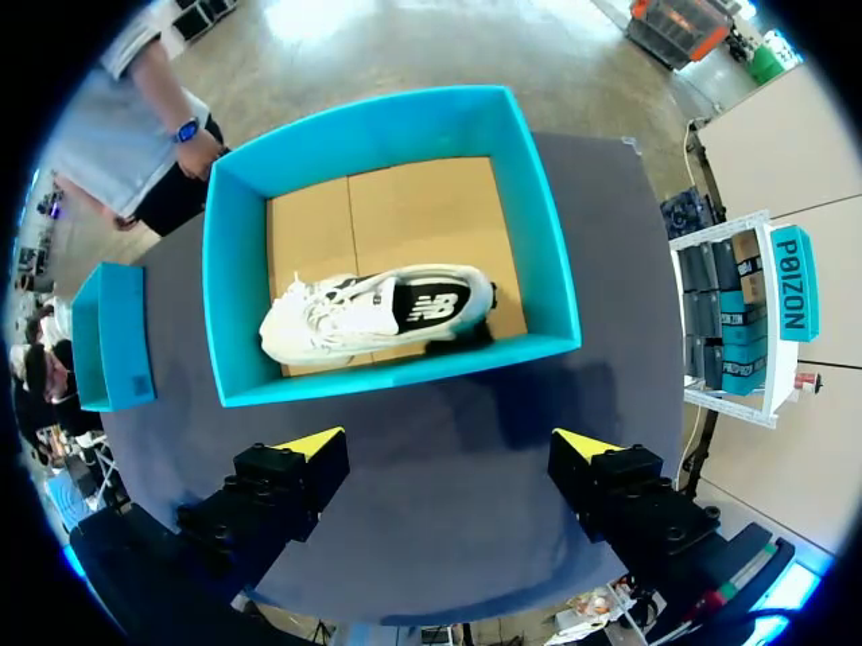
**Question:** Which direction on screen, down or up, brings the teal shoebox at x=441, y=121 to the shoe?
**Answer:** Down

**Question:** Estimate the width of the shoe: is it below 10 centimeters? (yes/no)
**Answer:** Yes

